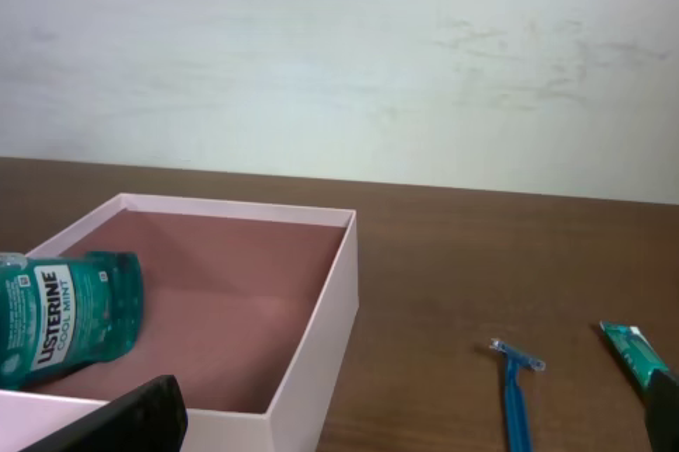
From the camera's view, to sweep the teal Listerine mouthwash bottle at 49,310 away from the gripper, do you sweep to the left? Answer: yes
Where, right or left, would the teal Listerine mouthwash bottle at 49,310 be in a left-right mirrored copy of the picture? Answer: right
